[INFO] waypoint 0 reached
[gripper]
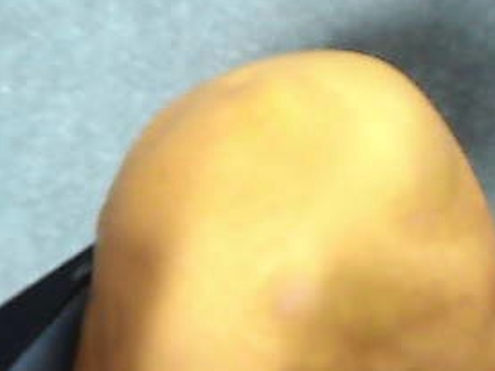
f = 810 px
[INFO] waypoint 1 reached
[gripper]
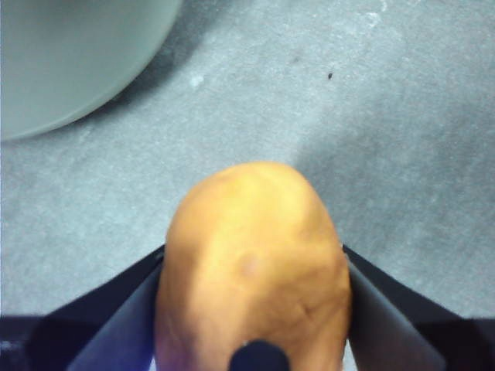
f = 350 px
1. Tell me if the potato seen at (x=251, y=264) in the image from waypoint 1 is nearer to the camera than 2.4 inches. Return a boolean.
false
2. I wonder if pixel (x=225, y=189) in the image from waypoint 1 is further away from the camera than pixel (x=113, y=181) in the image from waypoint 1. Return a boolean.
false
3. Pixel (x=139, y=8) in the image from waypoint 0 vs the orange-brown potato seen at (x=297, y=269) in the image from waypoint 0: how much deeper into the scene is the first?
Around 2.9 inches, I think.
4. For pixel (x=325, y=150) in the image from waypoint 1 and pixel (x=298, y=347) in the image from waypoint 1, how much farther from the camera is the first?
5.5 inches farther.
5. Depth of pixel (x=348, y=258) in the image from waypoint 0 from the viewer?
3.4 inches, roughly.
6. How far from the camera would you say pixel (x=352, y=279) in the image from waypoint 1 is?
Estimated at 4.3 inches.
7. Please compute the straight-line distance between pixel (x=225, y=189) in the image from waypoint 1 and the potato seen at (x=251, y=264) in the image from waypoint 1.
I get 1.0 inches.
